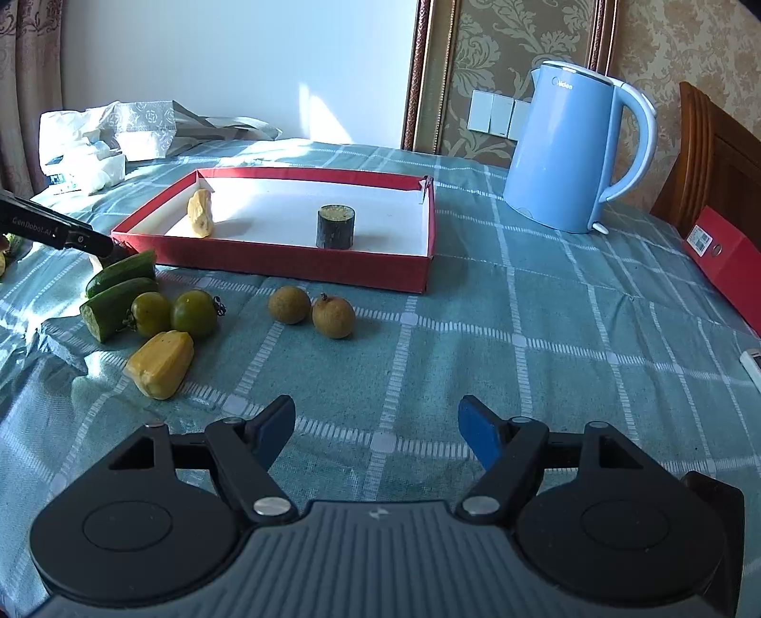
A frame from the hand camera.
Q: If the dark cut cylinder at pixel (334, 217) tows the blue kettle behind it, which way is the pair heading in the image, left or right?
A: Left
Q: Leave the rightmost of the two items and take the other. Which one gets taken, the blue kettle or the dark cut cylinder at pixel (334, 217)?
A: The dark cut cylinder
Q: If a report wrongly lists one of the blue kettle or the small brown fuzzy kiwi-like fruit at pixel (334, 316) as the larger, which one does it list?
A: The small brown fuzzy kiwi-like fruit
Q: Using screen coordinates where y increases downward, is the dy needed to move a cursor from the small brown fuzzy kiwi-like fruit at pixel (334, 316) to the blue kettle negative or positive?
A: Negative
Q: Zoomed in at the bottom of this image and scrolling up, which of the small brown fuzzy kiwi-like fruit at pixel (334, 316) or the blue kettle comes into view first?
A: The small brown fuzzy kiwi-like fruit
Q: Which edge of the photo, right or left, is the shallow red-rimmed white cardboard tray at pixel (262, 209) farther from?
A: Right
